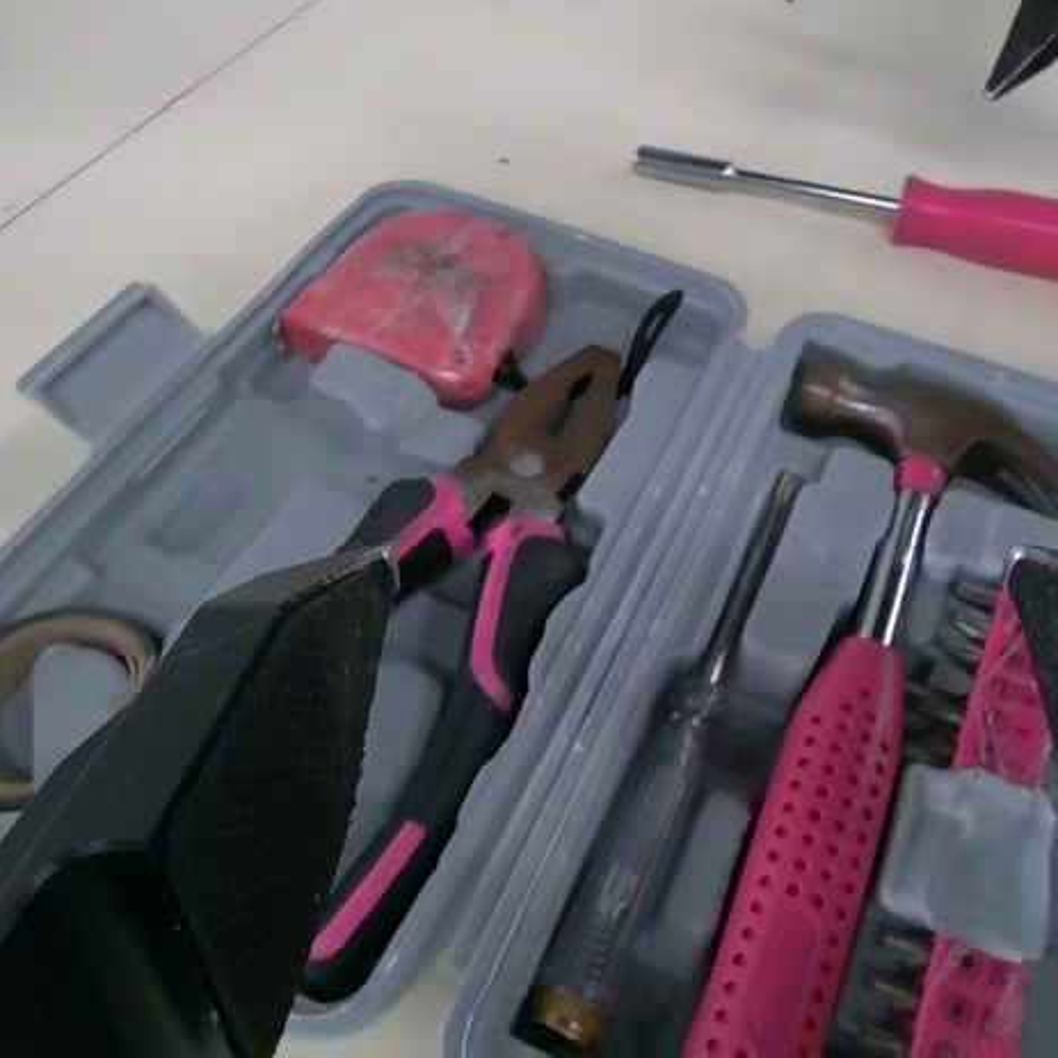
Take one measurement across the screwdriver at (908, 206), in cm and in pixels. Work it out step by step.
True size ~ 2.1 cm
Edge pixels: (903, 242), (914, 177)
Size in the image = sqrt((914 - 903)**2 + (242 - 177)**2) = 66 px
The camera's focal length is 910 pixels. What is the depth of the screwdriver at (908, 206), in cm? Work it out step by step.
Distance from the camera = focal length * true size / size in the image = 910 * 2.1 / 66 = 29.0 cm
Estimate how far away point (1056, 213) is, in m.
0.277
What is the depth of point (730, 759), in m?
0.178
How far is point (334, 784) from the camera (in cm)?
8.3
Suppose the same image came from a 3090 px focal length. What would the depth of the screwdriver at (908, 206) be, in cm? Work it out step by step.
Distance from the camera = focal length * true size / size in the image = 3090 * 2.1 / 66 = 98.3 cm
